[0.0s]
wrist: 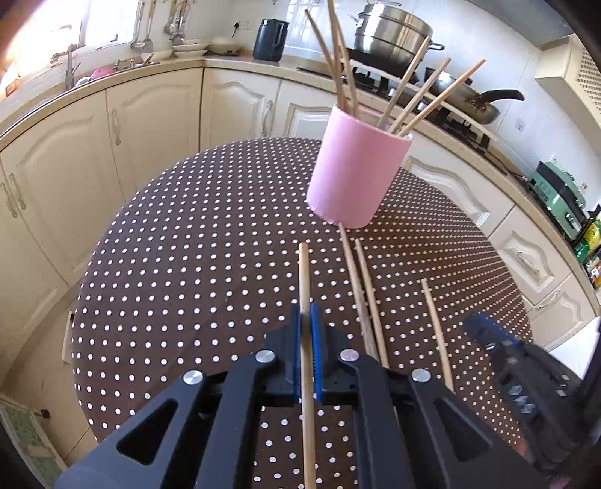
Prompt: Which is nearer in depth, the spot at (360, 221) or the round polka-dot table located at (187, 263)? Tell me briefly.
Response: The round polka-dot table located at (187, 263) is closer.

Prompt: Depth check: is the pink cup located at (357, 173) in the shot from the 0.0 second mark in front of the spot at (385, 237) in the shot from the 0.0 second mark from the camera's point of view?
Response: yes

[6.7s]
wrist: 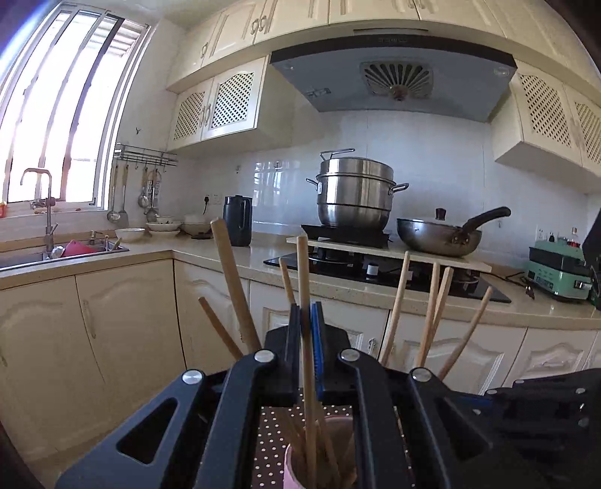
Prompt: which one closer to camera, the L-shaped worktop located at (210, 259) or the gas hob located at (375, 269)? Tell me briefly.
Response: The gas hob is closest.

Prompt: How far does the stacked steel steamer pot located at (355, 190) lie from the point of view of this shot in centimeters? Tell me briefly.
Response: 70.8 cm or so.

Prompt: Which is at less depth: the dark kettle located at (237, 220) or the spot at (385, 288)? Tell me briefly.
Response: The nearer one is the spot at (385, 288).

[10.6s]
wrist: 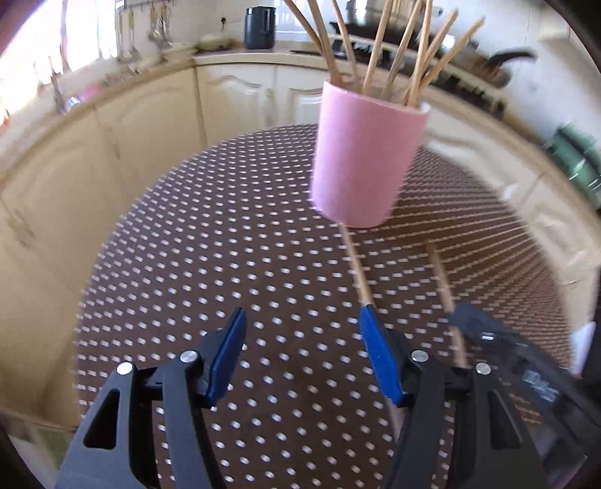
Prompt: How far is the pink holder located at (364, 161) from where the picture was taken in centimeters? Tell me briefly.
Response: Close to 13.9 cm.

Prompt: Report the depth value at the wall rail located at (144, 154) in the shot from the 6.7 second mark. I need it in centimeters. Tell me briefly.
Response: Approximately 107.3 cm.

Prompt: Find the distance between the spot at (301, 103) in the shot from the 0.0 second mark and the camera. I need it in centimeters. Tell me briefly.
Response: It's roughly 62.4 cm from the lens.

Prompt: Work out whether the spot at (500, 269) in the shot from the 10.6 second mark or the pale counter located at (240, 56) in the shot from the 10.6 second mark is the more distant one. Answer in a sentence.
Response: The pale counter located at (240, 56) in the shot from the 10.6 second mark, it's more distant.

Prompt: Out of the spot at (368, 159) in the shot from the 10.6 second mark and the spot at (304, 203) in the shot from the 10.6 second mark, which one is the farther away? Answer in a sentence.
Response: It would be the spot at (304, 203) in the shot from the 10.6 second mark.

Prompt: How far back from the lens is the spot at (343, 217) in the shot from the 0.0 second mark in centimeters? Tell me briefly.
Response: Somewhere near 22.9 cm.

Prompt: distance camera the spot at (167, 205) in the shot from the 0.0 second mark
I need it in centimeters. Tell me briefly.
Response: Its depth is about 20.1 cm.

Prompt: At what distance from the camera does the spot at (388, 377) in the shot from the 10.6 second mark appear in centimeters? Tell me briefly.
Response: About 7.2 cm from the camera.

